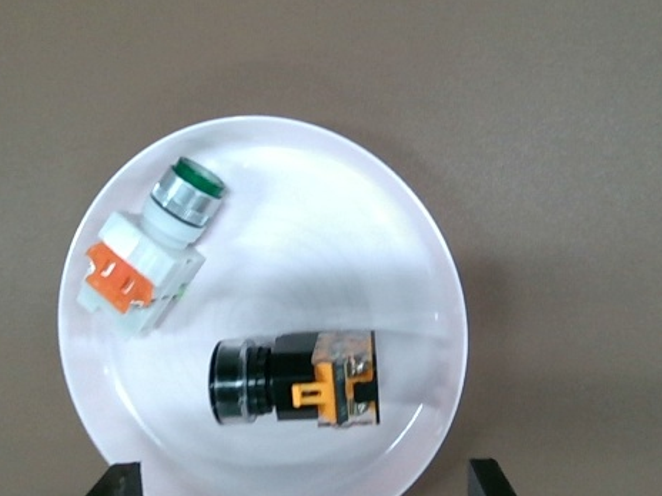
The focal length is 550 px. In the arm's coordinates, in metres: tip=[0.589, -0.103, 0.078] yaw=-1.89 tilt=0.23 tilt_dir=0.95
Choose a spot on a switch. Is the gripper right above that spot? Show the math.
Switch: at (294, 379)
Going straight down, the gripper lands at: (340, 418)
Error right in the picture ≈ -0.017 m
Error up in the picture ≈ 0.014 m
Picture right, in the arm's axes = (cos(yaw), sin(yaw)) = (cos(-1.89), sin(-1.89)) = (-0.314, -0.949)
Picture up, in the arm's axes = (-sin(yaw), cos(yaw)) = (0.949, -0.314)
Move = error right * picture right + error up * picture up = -0.017 * (-0.314, -0.949) + 0.014 * (0.949, -0.314) = (0.019, 0.012) m
Target = tip + move = (0.589, -0.103) + (0.019, 0.012) = (0.608, -0.091) m
Length of the move = sqrt(0.019^2 + 0.012^2) = 0.022 m
Lined up (within 0.02 m)? 0.022 >= 0.02, so no
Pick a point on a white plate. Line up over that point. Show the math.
White plate: at (267, 261)
Going straight down, the gripper lands at: (340, 418)
Error right in the picture ≈ -0.041 m
Error up in the picture ≈ 0.059 m
Picture right, in the arm's axes = (cos(yaw), sin(yaw)) = (cos(-1.89), sin(-1.89)) = (-0.314, -0.949)
Picture up, in the arm's axes = (-sin(yaw), cos(yaw)) = (0.949, -0.314)
Move = error right * picture right + error up * picture up = -0.041 * (-0.314, -0.949) + 0.059 * (0.949, -0.314) = (0.069, 0.020) m
Target = tip + move = (0.589, -0.103) + (0.069, 0.020) = (0.658, -0.083) m
Length of the move = sqrt(0.069^2 + 0.020^2) = 0.072 m
Lined up before moving (within 0.02 m)? 0.072 >= 0.02, so no
